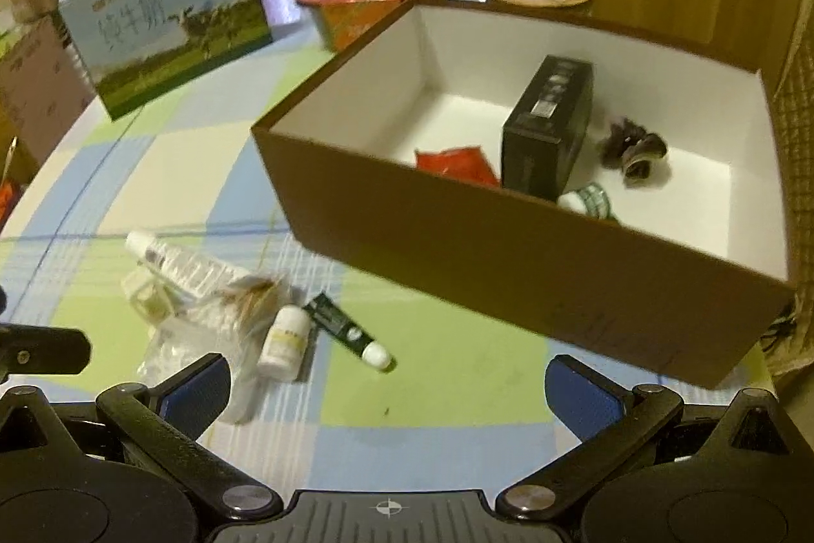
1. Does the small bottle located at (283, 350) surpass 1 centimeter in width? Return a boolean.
true
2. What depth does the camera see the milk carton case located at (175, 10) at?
55.2 centimeters
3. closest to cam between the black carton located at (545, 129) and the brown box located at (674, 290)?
the brown box
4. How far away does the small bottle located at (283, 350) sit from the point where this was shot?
30.0 centimeters
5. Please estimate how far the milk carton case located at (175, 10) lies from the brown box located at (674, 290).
64.3 centimeters
